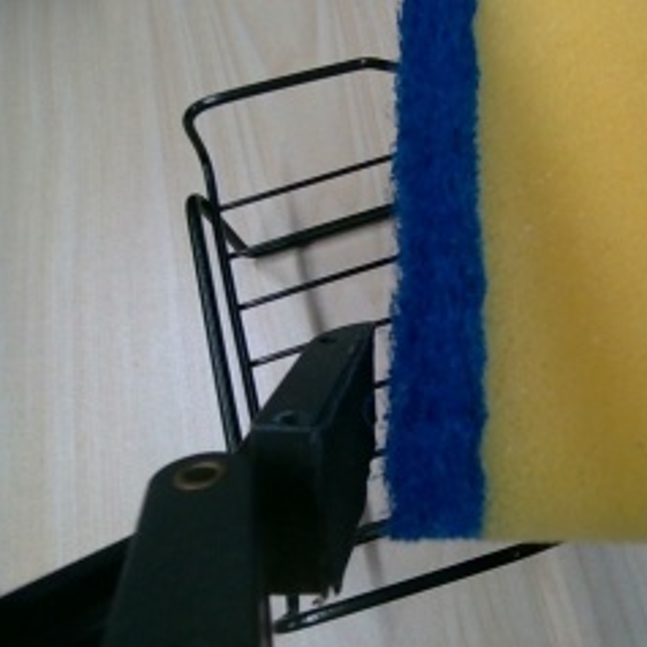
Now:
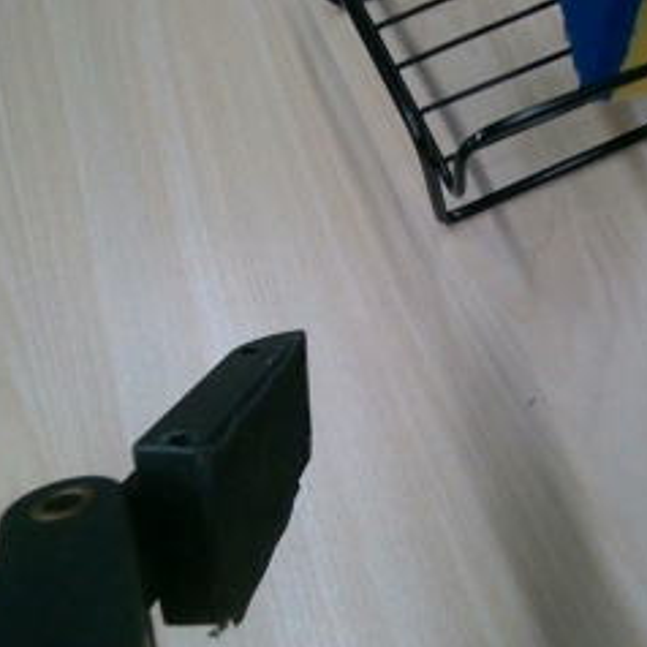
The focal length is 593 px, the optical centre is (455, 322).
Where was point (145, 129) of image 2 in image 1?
[37, 371]
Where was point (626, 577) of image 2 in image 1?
out of view
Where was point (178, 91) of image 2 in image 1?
[77, 330]
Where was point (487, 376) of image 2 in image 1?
out of view
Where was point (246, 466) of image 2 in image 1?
on the gripper
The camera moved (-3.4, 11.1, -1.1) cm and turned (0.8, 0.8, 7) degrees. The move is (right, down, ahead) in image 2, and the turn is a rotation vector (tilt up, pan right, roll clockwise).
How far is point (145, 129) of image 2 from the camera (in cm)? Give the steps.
Same point in image 1: (37, 371)
Lens distortion: small
Corrected for the turn = (37, 371) rotated by (-0.8, -0.8, -7) degrees = (33, 432)
Disparity in y = 432 - 129 = 303 px
Pixels from centre = 432 - 322 = 110 px
Depth = (focal length × move down - pixels from centre × move ahead) / disparity = (593 × 11.1 - 110 × (-1.1)) / 303 = (6582.3 - (-121)) / 303 = 6703.3 / 303 = 22.1 cm
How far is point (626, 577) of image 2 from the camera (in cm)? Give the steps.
Same point in image 1: out of view, so can't triangulate
Estimated depth ≈ 15.4 cm
